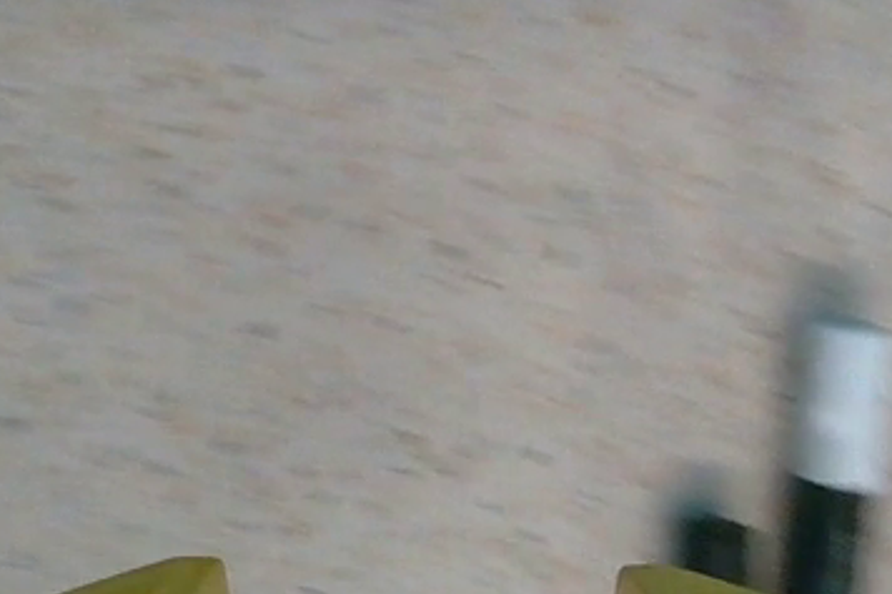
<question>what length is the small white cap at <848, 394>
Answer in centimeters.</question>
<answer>3.3</answer>
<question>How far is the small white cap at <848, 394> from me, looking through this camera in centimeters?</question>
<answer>18.6</answer>
